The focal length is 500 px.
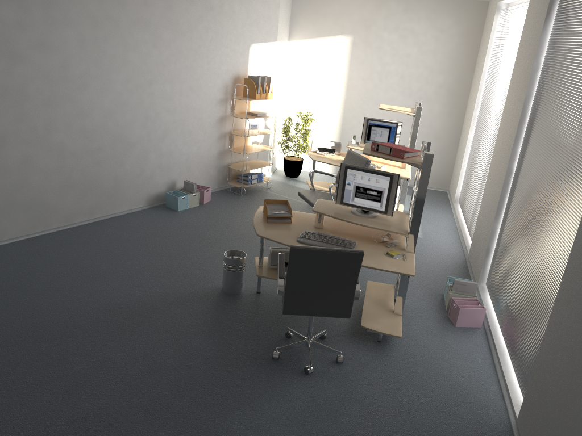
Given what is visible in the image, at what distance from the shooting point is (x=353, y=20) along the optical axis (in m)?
7.98

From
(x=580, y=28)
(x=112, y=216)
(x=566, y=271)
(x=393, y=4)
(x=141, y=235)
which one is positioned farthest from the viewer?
(x=393, y=4)

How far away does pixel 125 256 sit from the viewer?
5.21 metres

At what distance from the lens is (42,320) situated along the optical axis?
403cm

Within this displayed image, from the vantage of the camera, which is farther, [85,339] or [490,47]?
[490,47]

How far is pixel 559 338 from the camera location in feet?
9.55

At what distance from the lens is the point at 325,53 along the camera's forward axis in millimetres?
8239

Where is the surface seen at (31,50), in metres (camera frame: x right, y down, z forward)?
(-2.52, -1.63, 4.90)

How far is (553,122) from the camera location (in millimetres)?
3852

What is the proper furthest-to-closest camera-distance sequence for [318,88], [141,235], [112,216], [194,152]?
[318,88], [194,152], [112,216], [141,235]

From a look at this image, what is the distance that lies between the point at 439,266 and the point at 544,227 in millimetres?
2081

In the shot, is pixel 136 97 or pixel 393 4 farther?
pixel 393 4

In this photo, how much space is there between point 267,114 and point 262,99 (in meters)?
0.30

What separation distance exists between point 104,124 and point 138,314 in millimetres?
2555

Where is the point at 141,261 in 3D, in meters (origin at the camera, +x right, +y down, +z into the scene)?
(-1.52, 0.45, 5.13)

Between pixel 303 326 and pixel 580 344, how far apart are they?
2190 mm

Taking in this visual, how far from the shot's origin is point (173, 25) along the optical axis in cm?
607

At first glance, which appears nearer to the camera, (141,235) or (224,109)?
(141,235)

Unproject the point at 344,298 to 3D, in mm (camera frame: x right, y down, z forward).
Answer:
(369, 563, 3504)

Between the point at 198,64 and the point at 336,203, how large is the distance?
3187 millimetres

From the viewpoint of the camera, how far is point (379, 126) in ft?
22.5

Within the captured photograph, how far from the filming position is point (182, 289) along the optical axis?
15.4 feet

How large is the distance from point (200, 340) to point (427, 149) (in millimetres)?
2452
